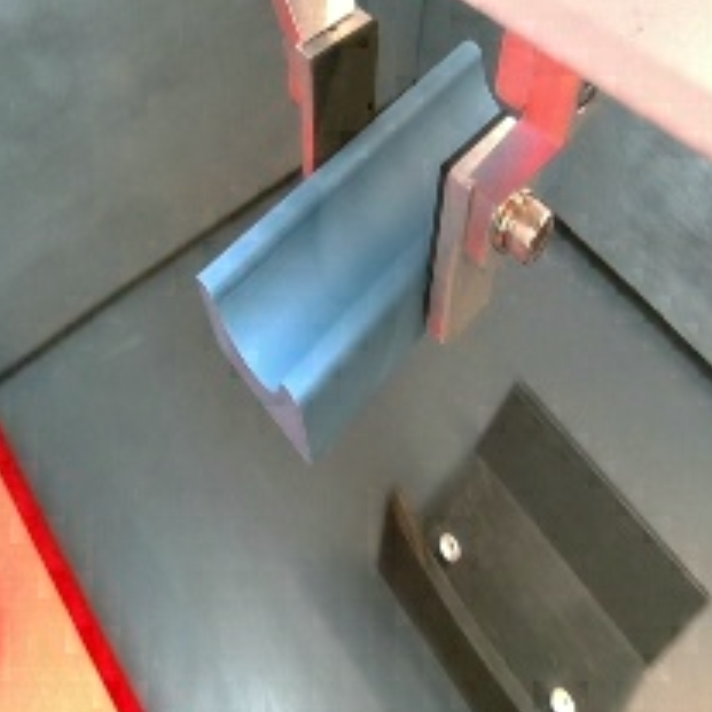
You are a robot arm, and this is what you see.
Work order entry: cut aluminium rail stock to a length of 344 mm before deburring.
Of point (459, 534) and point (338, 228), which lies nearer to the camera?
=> Point (338, 228), I think.
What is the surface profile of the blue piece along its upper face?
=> A smooth, concave lengthwise groove
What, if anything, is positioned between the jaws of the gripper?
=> A blue piece with a curved profile
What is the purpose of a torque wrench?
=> A torque wrench is used to tighten a fastener to a specified torque.
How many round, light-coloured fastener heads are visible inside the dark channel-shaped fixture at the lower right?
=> Two round fastener heads are visible inside the fixture.
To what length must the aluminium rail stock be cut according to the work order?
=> The rail stock must be cut to a length of 344 mm.
